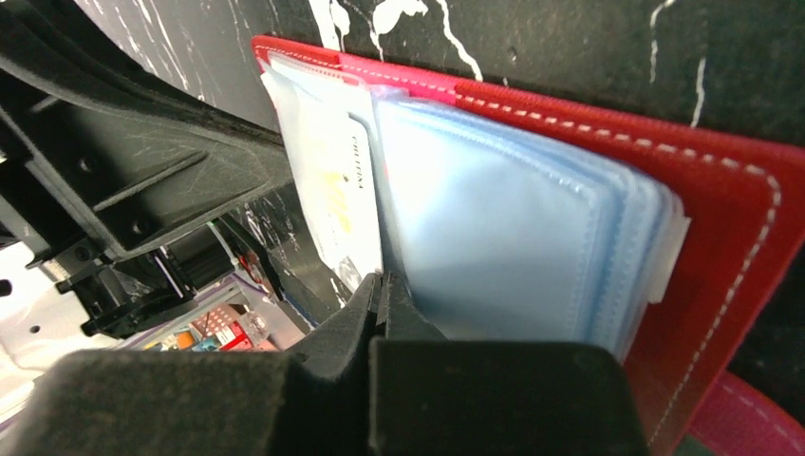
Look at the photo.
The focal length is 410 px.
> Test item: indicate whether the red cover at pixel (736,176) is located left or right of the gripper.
right
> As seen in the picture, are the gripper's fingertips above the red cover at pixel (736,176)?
no
